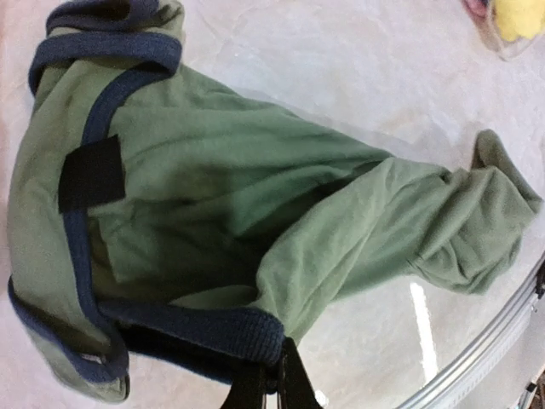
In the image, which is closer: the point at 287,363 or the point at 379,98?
the point at 287,363

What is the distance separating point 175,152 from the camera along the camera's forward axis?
0.156 metres

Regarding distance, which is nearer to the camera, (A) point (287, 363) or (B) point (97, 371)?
(A) point (287, 363)

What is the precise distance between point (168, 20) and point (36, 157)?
0.361 ft

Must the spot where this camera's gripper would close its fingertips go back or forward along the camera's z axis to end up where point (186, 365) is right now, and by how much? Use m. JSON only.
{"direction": "forward", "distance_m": 0.040}

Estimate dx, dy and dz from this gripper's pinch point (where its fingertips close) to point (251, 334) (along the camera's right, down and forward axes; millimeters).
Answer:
(-6, -12, -12)

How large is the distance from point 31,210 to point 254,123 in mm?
144

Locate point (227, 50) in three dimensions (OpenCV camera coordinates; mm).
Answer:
(-29, -102, 180)

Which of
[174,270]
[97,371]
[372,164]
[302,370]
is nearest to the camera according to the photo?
[302,370]

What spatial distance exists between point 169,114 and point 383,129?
0.164m

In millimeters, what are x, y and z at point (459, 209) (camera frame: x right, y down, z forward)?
(141, 7, 185)

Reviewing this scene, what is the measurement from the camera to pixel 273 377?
0.077 meters

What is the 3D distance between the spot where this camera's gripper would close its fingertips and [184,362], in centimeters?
7.0

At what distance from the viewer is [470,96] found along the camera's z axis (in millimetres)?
248

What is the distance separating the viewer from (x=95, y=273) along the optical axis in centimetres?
16.1

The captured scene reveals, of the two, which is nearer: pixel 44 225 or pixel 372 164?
pixel 44 225

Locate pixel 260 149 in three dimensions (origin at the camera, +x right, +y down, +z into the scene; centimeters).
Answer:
(-0.6, -3.0, 17.2)

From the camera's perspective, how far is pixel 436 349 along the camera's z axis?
0.282 m

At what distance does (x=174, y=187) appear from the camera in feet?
0.531

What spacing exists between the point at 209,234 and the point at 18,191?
4.92 inches

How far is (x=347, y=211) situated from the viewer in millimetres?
155

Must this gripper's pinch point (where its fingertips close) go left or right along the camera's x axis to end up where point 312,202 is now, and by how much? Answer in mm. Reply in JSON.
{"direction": "right", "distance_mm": 28}

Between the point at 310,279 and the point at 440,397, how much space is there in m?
0.388

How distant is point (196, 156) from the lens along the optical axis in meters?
0.160

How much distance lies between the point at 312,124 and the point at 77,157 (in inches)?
5.85

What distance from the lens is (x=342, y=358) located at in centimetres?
24.0

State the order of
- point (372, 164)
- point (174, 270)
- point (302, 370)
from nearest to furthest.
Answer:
1. point (302, 370)
2. point (174, 270)
3. point (372, 164)
